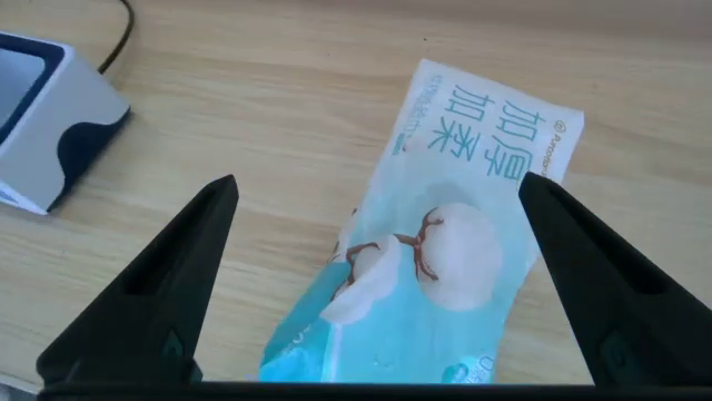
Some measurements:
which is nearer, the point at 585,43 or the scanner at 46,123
the scanner at 46,123
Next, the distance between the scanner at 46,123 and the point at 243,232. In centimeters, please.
15.1 centimeters
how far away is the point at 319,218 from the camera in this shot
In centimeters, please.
25.6 centimeters
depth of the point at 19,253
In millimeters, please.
265 millimeters
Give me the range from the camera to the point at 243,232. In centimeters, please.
25.6 centimeters
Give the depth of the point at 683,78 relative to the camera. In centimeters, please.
28.6 centimeters
